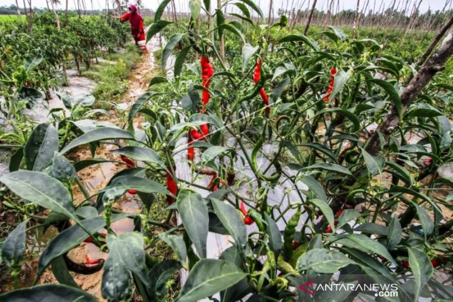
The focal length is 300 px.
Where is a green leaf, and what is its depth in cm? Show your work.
Position in the image: (72, 239)
Opposite edges: (38, 264), (128, 213)
Size in pixels = sqrt((128 - 38)^2 + (264 - 213)^2) = 103 px
Physical size ≈ 10.8 cm
Depth = focal length * physical size / size in pixels = 300 * 10.8 / 103 = 31.5 cm
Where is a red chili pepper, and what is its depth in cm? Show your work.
Position in the image: (262, 89)
Opposite edges: (256, 59), (268, 116)
Size in pixels = sqrt((268 - 256)^2 + (116 - 59)^2) = 58 px
Physical size ≈ 12.0 cm
Depth = focal length * physical size / size in pixels = 300 * 12.0 / 58 = 62.1 cm
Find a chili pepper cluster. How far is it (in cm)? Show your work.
Position in the image: (205, 100)
Opposite edges: (192, 160), (208, 58)
Size in pixels = sqrt((208 - 192)^2 + (160 - 58)^2) = 103 px
Physical size ≈ 21.7 cm
Depth = focal length * physical size / size in pixels = 300 * 21.7 / 103 = 63.2 cm
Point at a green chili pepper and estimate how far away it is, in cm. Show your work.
Position in the image: (274, 162)
Opposite edges: (263, 128), (272, 183)
Size in pixels = sqrt((272 - 263)^2 + (183 - 128)^2) = 56 px
Physical size ≈ 9.2 cm
Depth = focal length * physical size / size in pixels = 300 * 9.2 / 56 = 49.3 cm
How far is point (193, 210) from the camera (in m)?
0.329
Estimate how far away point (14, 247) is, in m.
0.307
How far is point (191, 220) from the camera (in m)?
0.320
